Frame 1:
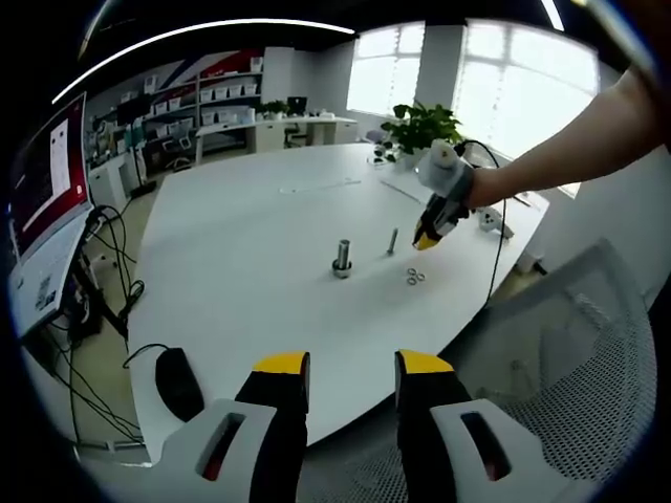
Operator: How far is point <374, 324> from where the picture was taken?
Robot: approximately 32.4 centimeters
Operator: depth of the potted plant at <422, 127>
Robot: approximately 88.8 centimeters
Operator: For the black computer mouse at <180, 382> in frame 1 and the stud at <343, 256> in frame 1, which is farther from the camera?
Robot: the stud
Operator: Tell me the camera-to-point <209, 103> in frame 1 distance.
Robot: approximately 338.0 centimeters
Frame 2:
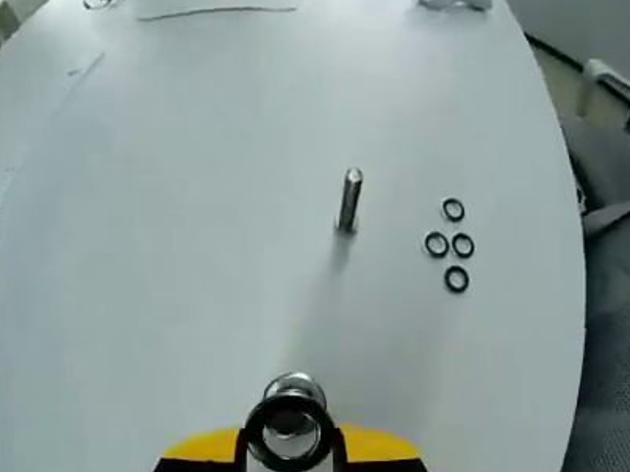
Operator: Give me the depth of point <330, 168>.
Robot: approximately 24.5 centimeters
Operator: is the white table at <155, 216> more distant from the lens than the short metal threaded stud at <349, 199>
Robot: yep
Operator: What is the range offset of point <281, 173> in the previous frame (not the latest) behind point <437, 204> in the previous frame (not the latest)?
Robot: approximately 43.5 centimeters
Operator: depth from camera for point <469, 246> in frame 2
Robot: approximately 22.0 centimeters
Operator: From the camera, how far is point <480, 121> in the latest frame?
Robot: approximately 27.1 centimeters
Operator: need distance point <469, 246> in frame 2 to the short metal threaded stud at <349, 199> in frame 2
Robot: approximately 10.1 centimeters
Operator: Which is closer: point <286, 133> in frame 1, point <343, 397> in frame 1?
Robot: point <343, 397> in frame 1
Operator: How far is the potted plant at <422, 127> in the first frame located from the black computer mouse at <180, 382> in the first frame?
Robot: approximately 118.3 centimeters
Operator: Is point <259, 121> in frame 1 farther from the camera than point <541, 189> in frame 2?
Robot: yep
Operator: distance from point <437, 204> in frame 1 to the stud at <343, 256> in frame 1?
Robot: approximately 18.6 centimeters
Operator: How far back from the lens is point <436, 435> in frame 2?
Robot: approximately 17.0 centimeters
